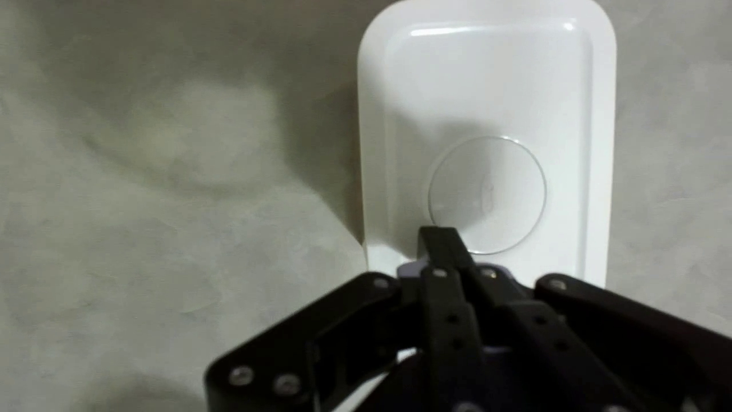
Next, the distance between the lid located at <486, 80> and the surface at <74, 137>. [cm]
30.1 cm
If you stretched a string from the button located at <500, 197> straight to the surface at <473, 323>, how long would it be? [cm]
10.4 cm
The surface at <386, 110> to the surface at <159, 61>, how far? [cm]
21.6 cm
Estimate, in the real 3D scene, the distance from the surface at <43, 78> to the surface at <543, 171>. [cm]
34.3 cm
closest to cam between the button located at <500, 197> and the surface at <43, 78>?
the button located at <500, 197>
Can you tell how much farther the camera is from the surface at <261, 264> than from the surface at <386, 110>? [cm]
16.5 cm
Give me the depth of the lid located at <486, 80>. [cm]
17.9 cm
